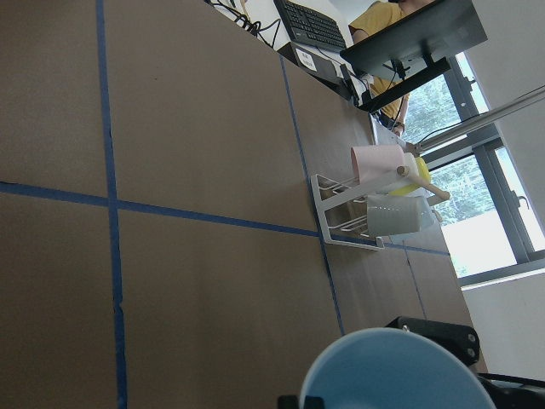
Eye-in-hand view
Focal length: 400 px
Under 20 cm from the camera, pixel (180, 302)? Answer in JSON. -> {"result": false}
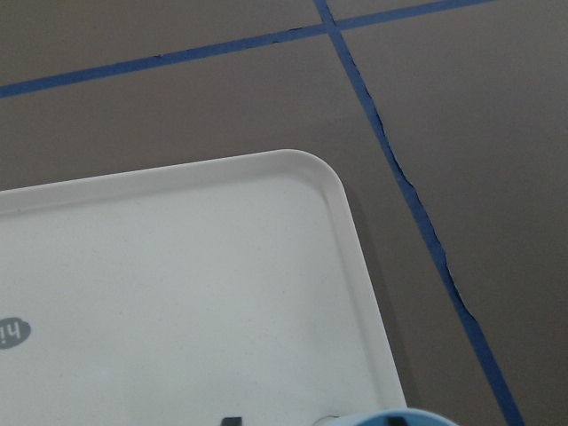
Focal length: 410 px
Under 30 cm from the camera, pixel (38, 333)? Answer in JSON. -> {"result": true}
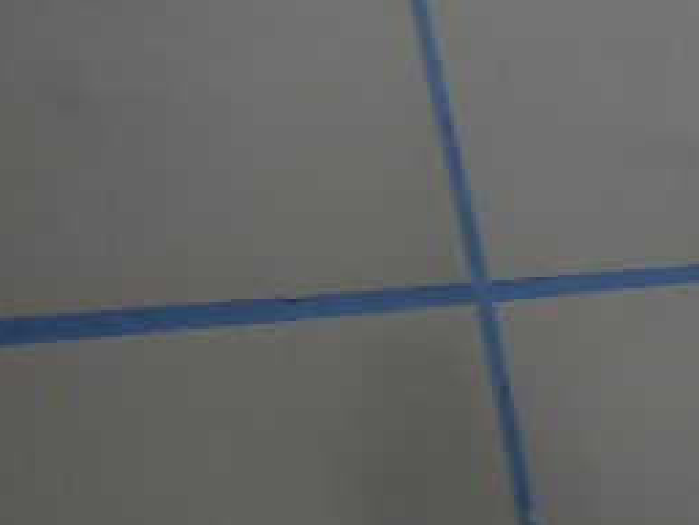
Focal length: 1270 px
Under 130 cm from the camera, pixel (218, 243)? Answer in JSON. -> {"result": true}
